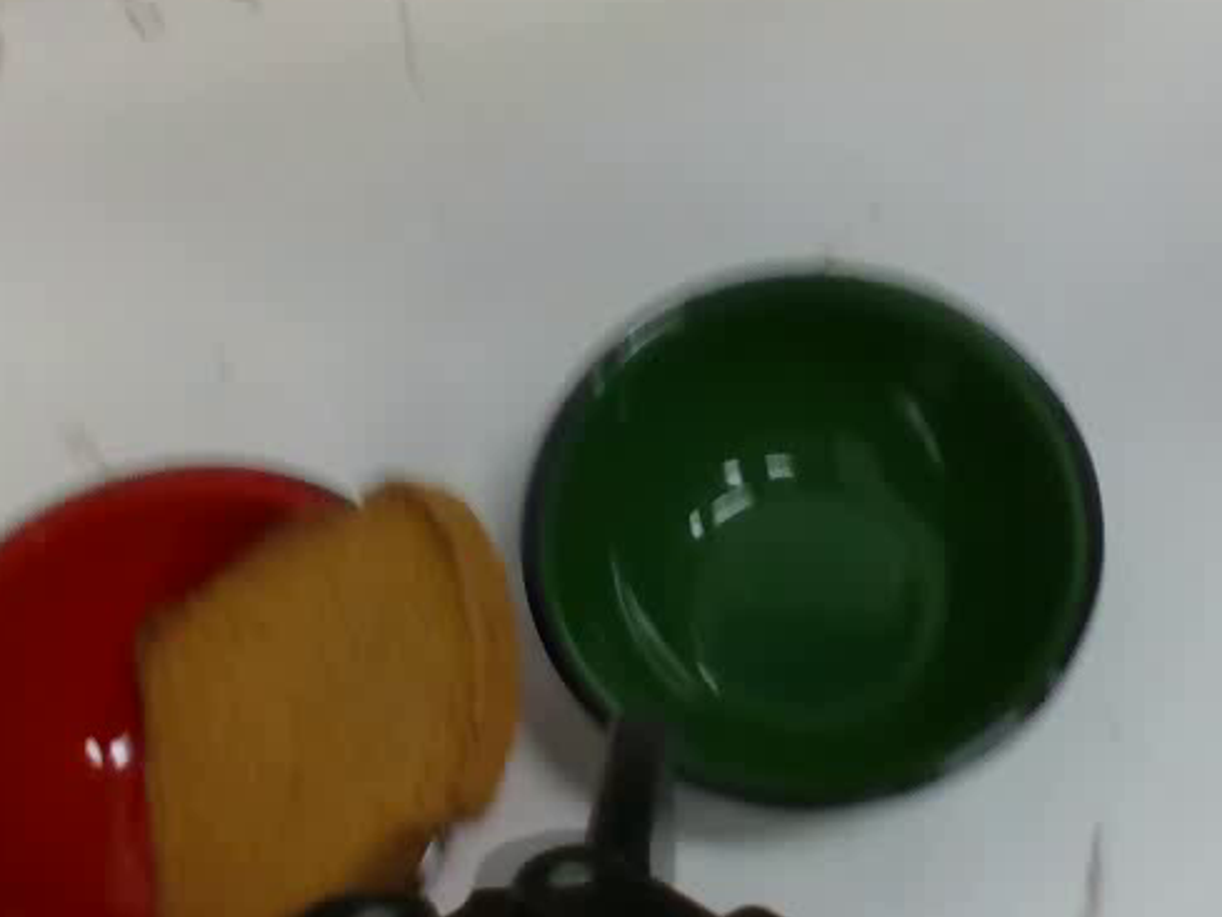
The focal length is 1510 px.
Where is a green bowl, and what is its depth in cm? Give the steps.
Position in the image: (815, 533)
Edge pixels: (580, 378), (1048, 699)
Apparent size = √((1048 - 580)² + (699 - 378)²) = 568 px
Actual size ≈ 15.4 cm
Depth = focal length · actual size / apparent size = 1510 · 15.4 / 568 = 40.9 cm
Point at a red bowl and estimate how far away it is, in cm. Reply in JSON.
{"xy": [48, 790], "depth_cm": 40.2}
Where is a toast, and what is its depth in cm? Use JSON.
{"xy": [321, 713], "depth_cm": 39.3}
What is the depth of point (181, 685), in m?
0.403
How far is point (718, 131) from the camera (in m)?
0.518
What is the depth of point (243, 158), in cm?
52.0
